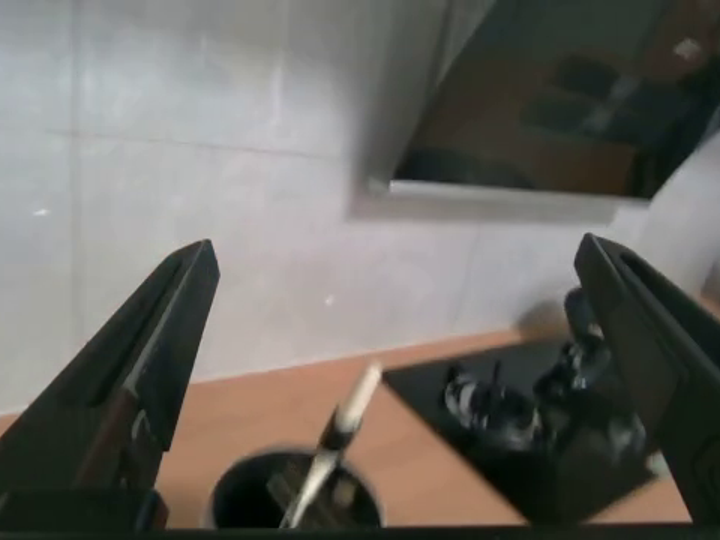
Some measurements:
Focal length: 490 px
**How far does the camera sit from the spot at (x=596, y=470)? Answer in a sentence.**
The range from the camera to the spot at (x=596, y=470) is 798 mm.

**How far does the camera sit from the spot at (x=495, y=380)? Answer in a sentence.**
The range from the camera to the spot at (x=495, y=380) is 1017 mm.

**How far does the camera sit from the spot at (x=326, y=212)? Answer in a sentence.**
The range from the camera to the spot at (x=326, y=212) is 824 mm.

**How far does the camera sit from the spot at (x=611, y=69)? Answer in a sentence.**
The range from the camera to the spot at (x=611, y=69) is 732 mm.

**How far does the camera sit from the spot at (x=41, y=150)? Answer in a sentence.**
The range from the camera to the spot at (x=41, y=150) is 574 mm.

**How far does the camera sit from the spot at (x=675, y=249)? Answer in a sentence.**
The range from the camera to the spot at (x=675, y=249) is 1556 mm.

